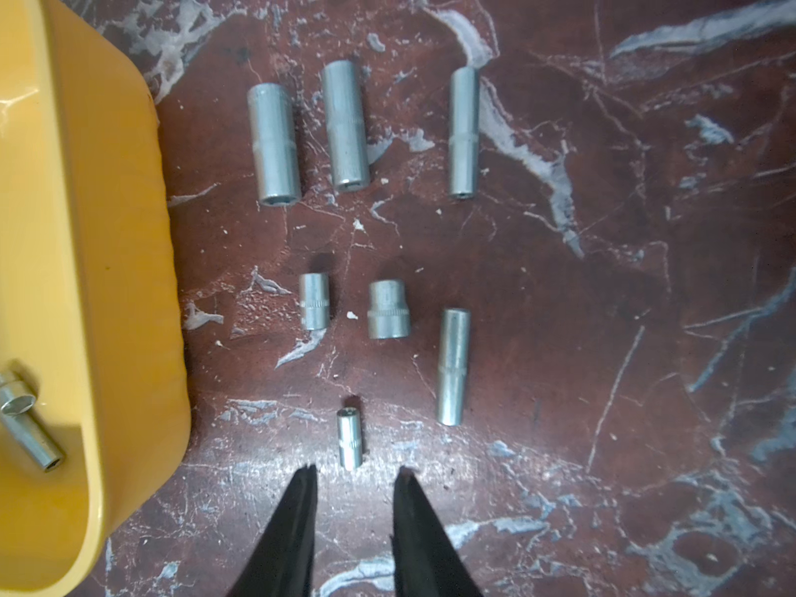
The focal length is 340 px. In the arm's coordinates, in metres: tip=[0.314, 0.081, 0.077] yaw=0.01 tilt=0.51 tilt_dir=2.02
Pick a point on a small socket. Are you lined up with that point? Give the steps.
Small socket: pixel (349, 439)
Going straight down, the gripper lands at: (385, 406)
Gap right in the image ≈ -0.016 m
Gap up in the image ≈ -0.013 m
Image right, in the arm's axes = (cos(yaw), sin(yaw)) = (cos(0.01), sin(0.01)) = (1.000, 0.010)
Image up, in the arm's axes = (-sin(yaw), cos(yaw)) = (-0.010, 1.000)
Move = gap right * image right + gap up * image up = -0.016 * (1.000, 0.010) + (-0.013) * (-0.010, 1.000) = (-0.016, -0.013) m
New position = tip + move = (0.314, 0.081) + (-0.016, -0.013) = (0.298, 0.068) m
Length of the move = sqrt((-0.016)^2 + (-0.013)^2) = 0.021 m
Lined up (within 0.02 m)? 0.021 >= 0.02, so no
